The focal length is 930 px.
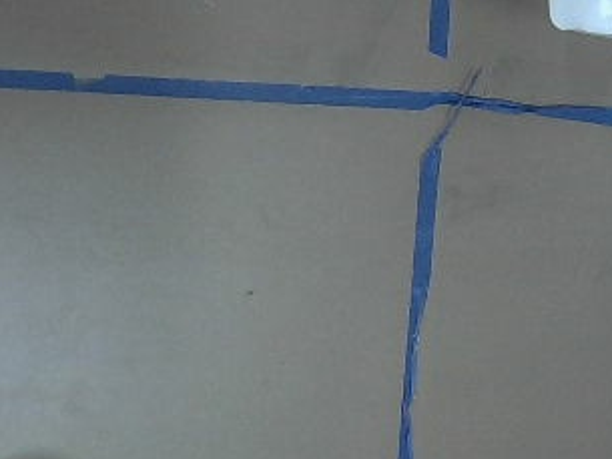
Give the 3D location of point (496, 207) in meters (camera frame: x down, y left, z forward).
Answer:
(-0.012, -0.102, 0.494)

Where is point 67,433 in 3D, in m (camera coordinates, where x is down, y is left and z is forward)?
(0.114, 0.133, 0.534)

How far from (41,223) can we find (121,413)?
0.12 meters

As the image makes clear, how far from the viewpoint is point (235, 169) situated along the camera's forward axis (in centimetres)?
49.7

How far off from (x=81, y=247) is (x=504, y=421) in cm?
25.2

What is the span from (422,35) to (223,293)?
17.5 centimetres

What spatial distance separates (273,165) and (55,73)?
0.12 m

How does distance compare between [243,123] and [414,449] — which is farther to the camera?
[414,449]

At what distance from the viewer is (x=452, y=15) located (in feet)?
1.56

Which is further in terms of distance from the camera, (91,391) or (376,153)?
(91,391)

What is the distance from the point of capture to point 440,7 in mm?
474

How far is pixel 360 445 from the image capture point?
526mm

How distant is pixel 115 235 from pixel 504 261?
0.690ft

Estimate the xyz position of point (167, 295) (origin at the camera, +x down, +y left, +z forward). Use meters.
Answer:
(0.036, 0.075, 0.514)

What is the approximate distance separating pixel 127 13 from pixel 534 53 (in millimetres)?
212

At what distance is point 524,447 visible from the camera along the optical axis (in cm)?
52.1

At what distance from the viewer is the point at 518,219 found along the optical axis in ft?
1.62

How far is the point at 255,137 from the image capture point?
1.618 ft

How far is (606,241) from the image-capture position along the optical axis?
0.49 meters

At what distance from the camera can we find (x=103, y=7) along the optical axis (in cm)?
48.3
